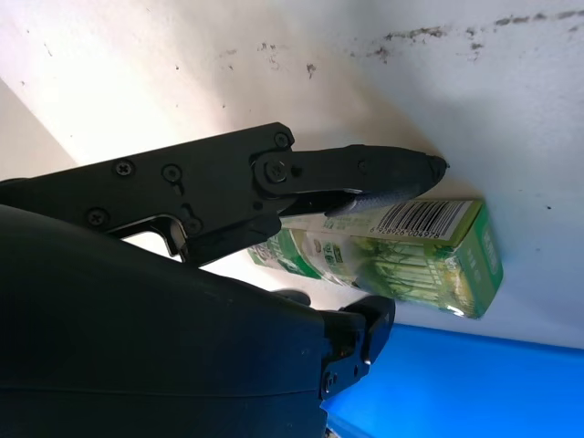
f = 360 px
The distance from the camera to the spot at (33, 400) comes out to 1.9 in.
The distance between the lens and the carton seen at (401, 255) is 5.0 in.
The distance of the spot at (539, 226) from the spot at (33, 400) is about 5.3 in.
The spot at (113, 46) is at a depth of 8.7 in.
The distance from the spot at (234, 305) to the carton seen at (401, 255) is 3.0 in.
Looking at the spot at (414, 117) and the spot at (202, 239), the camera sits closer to the spot at (202, 239).
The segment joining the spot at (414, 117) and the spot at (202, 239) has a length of 3.2 in.
